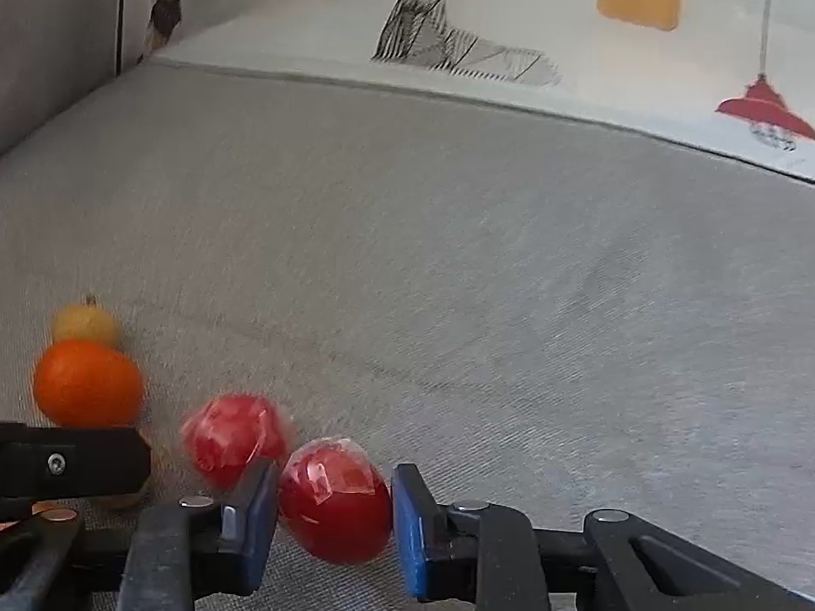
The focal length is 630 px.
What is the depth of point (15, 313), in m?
0.249
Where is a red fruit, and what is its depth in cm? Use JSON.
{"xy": [334, 498], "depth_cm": 13.2}
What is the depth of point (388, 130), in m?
0.331
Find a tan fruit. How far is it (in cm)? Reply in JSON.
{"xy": [86, 319], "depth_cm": 22.0}
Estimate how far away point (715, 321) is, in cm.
23.0
